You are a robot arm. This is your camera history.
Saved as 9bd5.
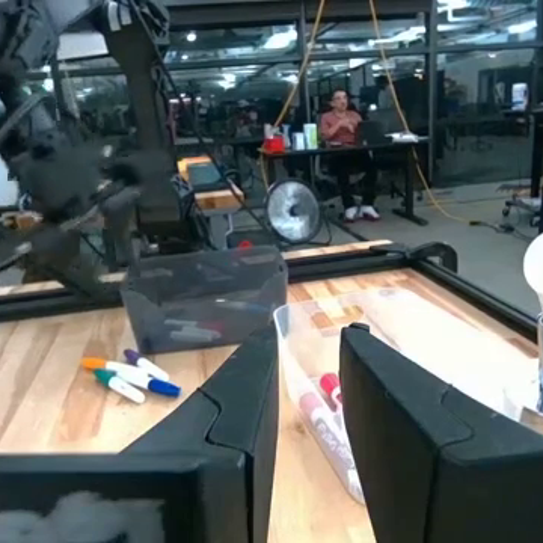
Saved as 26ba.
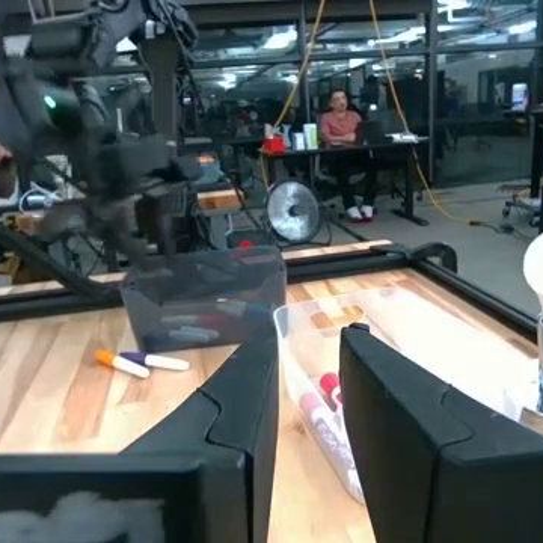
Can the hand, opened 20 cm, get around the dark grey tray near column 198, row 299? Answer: yes
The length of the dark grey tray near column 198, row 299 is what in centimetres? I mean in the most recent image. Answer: My estimate is 17.7 cm.
